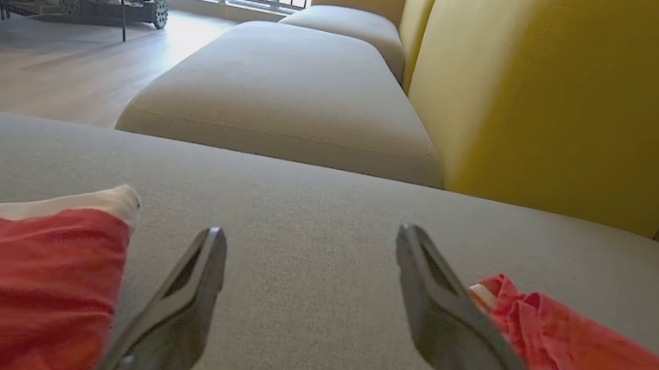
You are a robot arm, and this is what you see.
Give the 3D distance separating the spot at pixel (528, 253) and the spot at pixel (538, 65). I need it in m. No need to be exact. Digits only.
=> 0.31
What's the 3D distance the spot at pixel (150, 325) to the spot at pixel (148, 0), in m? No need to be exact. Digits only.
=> 2.96
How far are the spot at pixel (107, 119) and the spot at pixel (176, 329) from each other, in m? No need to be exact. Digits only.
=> 1.47
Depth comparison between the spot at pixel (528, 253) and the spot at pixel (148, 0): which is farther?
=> spot at pixel (148, 0)
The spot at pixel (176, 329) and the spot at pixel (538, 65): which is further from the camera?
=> spot at pixel (538, 65)
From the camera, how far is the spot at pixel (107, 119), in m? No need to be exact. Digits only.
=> 1.35
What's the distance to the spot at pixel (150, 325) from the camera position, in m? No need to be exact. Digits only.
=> 0.08
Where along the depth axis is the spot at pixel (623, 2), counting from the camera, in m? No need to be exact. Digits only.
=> 0.53
